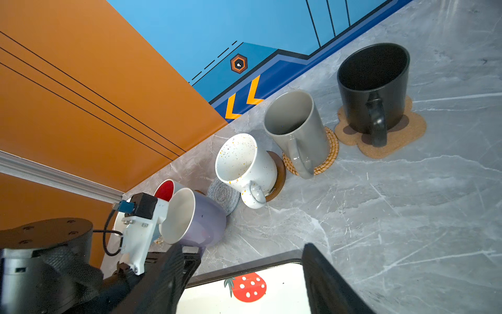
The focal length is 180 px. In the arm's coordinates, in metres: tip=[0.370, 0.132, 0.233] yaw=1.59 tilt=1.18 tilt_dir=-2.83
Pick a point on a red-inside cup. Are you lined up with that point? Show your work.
Red-inside cup: pixel (165, 190)
Spot straight below the gripper: (335, 272)
Offset right in the picture ≈ -0.332 m
Offset up in the picture ≈ 0.170 m
Picture right, in the arm's axes = (cos(yaw), sin(yaw)) = (cos(1.59), sin(1.59)) = (-0.019, 1.000)
Picture up, in the arm's axes = (-sin(yaw), cos(yaw)) = (-1.000, -0.019)
Move = offset right × picture right + offset up × picture up = -0.332 × (-0.019, 1.000) + 0.170 × (-1.000, -0.019) = (-0.164, -0.335) m
Goal = tip + move = (0.370, 0.132) + (-0.164, -0.335) = (0.206, -0.203) m
Length of the move = √((-0.164)² + (-0.335)²) = 0.373 m
Lined up (within 0.02 m)? 0.373 ≥ 0.02, so no
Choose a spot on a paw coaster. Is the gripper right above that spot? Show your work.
Paw coaster: pixel (407, 127)
Spot straight below the gripper: (335, 272)
Offset right in the picture ≈ 0.153 m
Offset up in the picture ≈ 0.167 m
Picture right, in the arm's axes = (cos(yaw), sin(yaw)) = (cos(1.59), sin(1.59)) = (-0.019, 1.000)
Picture up, in the arm's axes = (-sin(yaw), cos(yaw)) = (-1.000, -0.019)
Move = offset right × picture right + offset up × picture up = 0.153 × (-0.019, 1.000) + 0.167 × (-1.000, -0.019) = (-0.170, 0.150) m
Goal = tip + move = (0.370, 0.132) + (-0.170, 0.150) = (0.200, 0.282) m
Length of the move = √((-0.170)² + 0.150²) = 0.227 m
Lined up (within 0.02 m)? 0.227 ≥ 0.02, so no
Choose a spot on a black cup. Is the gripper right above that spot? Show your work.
Black cup: pixel (372, 81)
Spot straight below the gripper: (335, 272)
Offset right in the picture ≈ 0.136 m
Offset up in the picture ≈ 0.234 m
Picture right, in the arm's axes = (cos(yaw), sin(yaw)) = (cos(1.59), sin(1.59)) = (-0.019, 1.000)
Picture up, in the arm's axes = (-sin(yaw), cos(yaw)) = (-1.000, -0.019)
Move = offset right × picture right + offset up × picture up = 0.136 × (-0.019, 1.000) + 0.234 × (-1.000, -0.019) = (-0.237, 0.132) m
Goal = tip + move = (0.370, 0.132) + (-0.237, 0.132) = (0.133, 0.264) m
Length of the move = √((-0.237)² + 0.132²) = 0.271 m
Lined up (within 0.02 m)? 0.271 ≥ 0.02, so no
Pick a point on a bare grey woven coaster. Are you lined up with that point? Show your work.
Bare grey woven coaster: pixel (224, 195)
Spot straight below the gripper: (335, 272)
Offset right in the picture ≈ -0.202 m
Offset up in the picture ≈ 0.151 m
Picture right, in the arm's axes = (cos(yaw), sin(yaw)) = (cos(1.59), sin(1.59)) = (-0.019, 1.000)
Picture up, in the arm's axes = (-sin(yaw), cos(yaw)) = (-1.000, -0.019)
Move = offset right × picture right + offset up × picture up = -0.202 × (-0.019, 1.000) + 0.151 × (-1.000, -0.019) = (-0.147, -0.205) m
Goal = tip + move = (0.370, 0.132) + (-0.147, -0.205) = (0.223, -0.073) m
Length of the move = √((-0.147)² + (-0.205)²) = 0.252 m
Lined up (within 0.02 m)? 0.252 ≥ 0.02, so no
